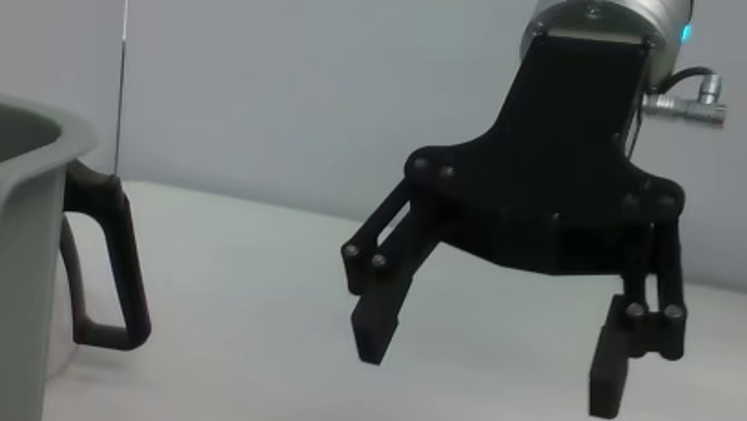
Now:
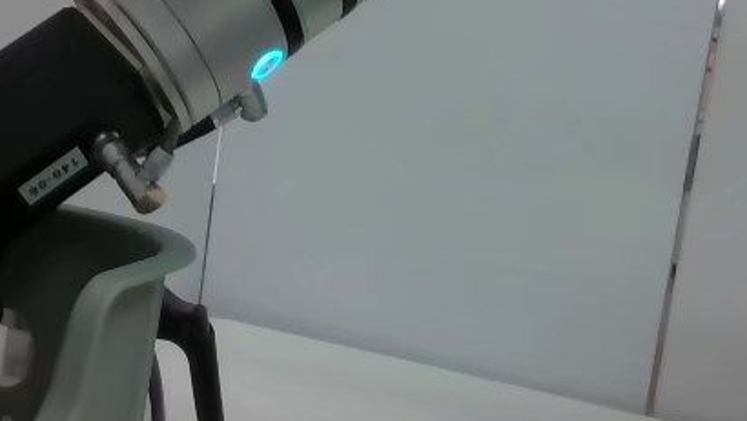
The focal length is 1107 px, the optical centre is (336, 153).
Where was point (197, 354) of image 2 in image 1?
[113, 225]
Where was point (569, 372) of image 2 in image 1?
hidden
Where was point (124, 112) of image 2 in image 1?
moved
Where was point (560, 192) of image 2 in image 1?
[475, 43]
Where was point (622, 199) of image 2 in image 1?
hidden
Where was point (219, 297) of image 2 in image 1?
[135, 161]
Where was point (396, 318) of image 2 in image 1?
[315, 175]
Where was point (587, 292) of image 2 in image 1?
hidden
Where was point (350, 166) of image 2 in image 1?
[263, 24]
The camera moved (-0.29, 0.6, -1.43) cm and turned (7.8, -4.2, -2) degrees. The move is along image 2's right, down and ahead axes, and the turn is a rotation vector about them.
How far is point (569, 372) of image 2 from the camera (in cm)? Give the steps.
Match in image 1: hidden, so can't triangulate
Estimated depth: about 88.0 cm
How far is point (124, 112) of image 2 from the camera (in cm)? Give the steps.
Match in image 1: it moved, so can't triangulate
Estimated depth: about 32.1 cm
